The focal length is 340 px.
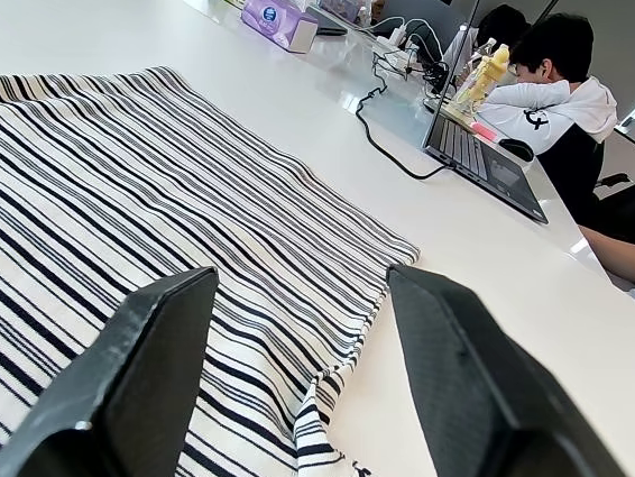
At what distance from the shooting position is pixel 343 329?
215mm

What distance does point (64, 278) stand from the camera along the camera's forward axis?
15.6cm

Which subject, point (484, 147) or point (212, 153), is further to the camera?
point (484, 147)

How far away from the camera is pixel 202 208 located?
0.23m

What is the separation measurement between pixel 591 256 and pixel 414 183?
0.39 meters

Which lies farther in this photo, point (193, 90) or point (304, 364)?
point (193, 90)

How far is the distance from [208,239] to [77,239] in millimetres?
68

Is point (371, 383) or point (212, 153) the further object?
point (212, 153)

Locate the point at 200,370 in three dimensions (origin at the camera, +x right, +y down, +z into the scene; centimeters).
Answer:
(-3.1, 3.5, 8.7)

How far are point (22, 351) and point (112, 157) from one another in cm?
14.7

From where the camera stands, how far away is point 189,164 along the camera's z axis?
0.881ft

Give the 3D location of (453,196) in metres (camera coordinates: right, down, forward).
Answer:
(0.199, -0.060, 0.507)

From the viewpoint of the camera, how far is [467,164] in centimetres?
63.7

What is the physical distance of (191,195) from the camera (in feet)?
0.79

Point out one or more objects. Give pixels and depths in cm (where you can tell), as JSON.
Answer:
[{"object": "cable", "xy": [383, 152]}, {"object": "open laptop", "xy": [488, 162]}, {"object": "tissue box", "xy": [275, 19], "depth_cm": 68.1}]

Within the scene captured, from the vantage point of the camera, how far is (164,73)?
346 millimetres

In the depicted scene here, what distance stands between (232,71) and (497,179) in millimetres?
515

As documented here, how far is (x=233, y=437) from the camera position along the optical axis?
0.450 feet
